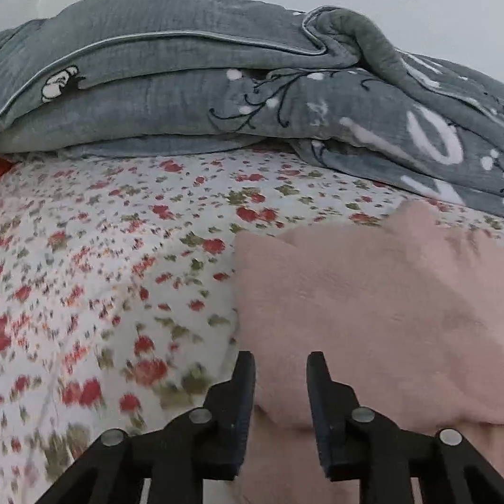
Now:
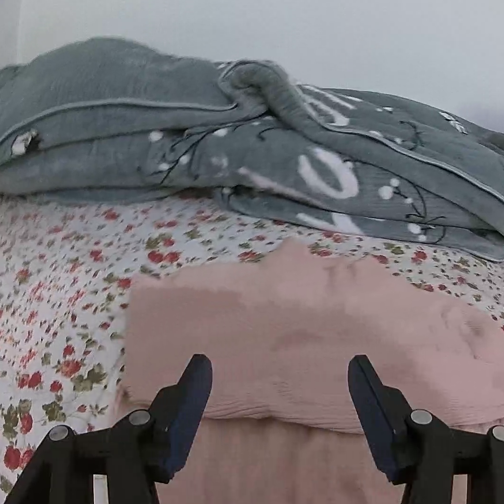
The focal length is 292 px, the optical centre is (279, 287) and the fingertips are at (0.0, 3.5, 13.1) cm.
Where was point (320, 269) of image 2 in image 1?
[442, 239]
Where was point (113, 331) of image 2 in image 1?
[211, 313]
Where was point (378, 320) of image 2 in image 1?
[503, 299]
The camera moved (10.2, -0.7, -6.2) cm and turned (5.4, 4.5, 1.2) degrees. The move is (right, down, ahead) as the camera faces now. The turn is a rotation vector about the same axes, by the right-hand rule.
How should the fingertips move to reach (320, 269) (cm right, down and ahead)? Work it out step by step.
Match in image 1: (442, 239)
Lens distortion: too large to triangulate
Estimated depth ≈ 35.3 cm
Right of the camera = (x − centre x) × depth ÷ focal length = (320 − 279) × 35.3 ÷ 292 = 5.0 cm
Down from the camera = (y − centre y) × depth ÷ focal length = (269 − 287) × 35.3 ÷ 292 = -2.2 cm
Offset = (right, down, depth) − fingertips = (5.0, -2.2, 35.3) − (0.0, 3.5, 13.1) = (5.0, -5.7, 22.2) cm
Between the fingers? no
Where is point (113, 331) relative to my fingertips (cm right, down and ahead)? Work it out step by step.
Match in image 1: (211, 313)
Lens distortion: too large to triangulate
Estimated depth ≈ 25.0 cm
Right of the camera ≈ -16.3 cm
Down from the camera ≈ 4.3 cm
Offset = (right, down, depth) − fingertips = (-16.3, 4.3, 25.0) − (0.0, 3.5, 13.1) = (-16.3, 0.8, 11.9) cm
Between the fingers? no
